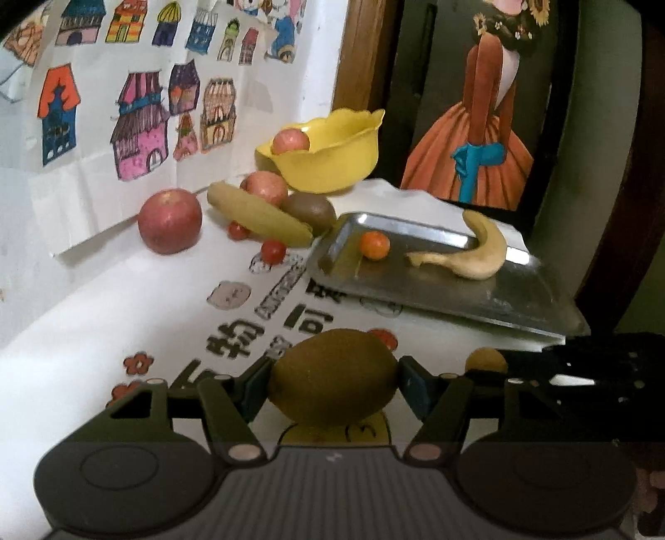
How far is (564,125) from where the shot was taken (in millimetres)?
1111

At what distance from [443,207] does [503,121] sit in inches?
25.11

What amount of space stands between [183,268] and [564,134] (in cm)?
178.2

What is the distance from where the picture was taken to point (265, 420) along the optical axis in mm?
157

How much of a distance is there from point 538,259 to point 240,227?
1.300 ft

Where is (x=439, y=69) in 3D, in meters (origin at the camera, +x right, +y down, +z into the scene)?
(0.309, -0.643, 0.700)

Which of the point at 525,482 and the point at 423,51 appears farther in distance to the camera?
the point at 423,51

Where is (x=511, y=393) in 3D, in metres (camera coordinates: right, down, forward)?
(0.057, 0.034, 0.084)

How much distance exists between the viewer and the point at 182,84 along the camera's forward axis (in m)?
0.251

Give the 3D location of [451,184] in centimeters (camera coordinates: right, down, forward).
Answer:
(39.2, -35.2, 94.6)

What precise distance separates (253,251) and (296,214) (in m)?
0.063

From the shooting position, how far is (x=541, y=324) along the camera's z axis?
0.259 meters

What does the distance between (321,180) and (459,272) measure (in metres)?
0.259

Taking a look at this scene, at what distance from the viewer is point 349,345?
13.8cm

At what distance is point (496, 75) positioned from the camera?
28.90 inches

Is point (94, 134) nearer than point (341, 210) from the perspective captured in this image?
Yes

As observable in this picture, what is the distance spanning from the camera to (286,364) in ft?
0.447

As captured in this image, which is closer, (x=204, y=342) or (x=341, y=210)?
(x=204, y=342)

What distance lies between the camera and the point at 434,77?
2.339 ft

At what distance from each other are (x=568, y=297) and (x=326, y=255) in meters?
0.296

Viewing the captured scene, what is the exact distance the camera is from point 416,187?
0.925 meters

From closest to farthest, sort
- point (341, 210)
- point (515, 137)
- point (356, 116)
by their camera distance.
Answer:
1. point (341, 210)
2. point (356, 116)
3. point (515, 137)

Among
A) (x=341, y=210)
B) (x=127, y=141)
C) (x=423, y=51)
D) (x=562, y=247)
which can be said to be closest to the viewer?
(x=127, y=141)
